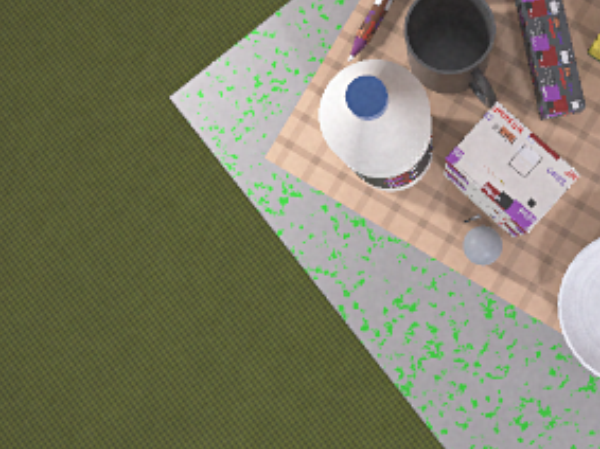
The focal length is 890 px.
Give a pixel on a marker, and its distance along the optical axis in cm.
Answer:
[384,1], 91.3 cm

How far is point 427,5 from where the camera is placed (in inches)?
33.73

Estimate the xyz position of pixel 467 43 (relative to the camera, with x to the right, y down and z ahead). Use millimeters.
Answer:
(176, -190, 910)

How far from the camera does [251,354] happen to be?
1.73 metres

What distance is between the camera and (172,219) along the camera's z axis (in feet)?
5.78

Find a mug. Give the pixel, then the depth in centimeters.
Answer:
(450, 41), 91.3 centimeters

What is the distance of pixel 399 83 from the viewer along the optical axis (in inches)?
26.03

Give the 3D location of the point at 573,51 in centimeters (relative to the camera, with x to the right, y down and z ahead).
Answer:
(27.4, -17.3, 86.0)

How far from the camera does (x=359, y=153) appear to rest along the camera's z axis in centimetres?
67.7

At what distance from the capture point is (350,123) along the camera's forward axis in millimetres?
651

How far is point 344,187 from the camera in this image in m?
0.93

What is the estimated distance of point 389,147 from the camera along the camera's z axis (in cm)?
66.8
